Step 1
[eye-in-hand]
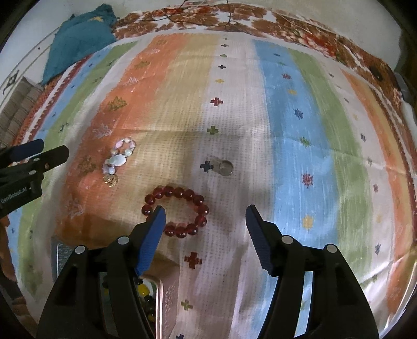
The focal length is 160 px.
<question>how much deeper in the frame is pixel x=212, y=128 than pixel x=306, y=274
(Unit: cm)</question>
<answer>8.3 cm more distance.</answer>
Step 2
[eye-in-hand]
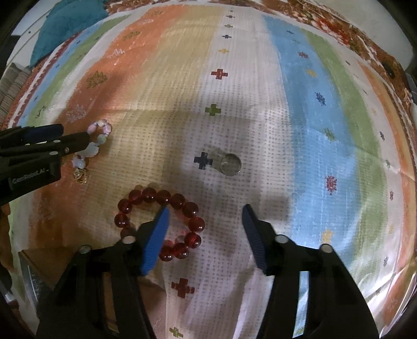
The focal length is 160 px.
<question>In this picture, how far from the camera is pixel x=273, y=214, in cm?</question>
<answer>Roughly 12.7 cm from the viewpoint.</answer>
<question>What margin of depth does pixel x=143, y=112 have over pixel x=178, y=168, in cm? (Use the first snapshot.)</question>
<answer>It's 4.1 cm farther away.</answer>
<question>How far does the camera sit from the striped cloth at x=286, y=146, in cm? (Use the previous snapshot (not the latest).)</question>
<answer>Its depth is about 20.8 cm.</answer>
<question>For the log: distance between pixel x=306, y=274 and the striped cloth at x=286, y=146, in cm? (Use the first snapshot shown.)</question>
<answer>roughly 17.7 cm</answer>
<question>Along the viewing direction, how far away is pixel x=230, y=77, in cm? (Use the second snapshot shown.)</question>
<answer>17.0 cm from the camera.</answer>
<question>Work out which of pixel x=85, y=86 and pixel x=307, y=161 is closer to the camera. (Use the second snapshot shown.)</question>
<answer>Pixel x=307, y=161, I think.</answer>
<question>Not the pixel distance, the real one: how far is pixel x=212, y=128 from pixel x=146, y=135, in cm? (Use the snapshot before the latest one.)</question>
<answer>My estimate is 9.8 cm.</answer>
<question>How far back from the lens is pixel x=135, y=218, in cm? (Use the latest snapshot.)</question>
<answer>I'd estimate 12.6 cm.</answer>
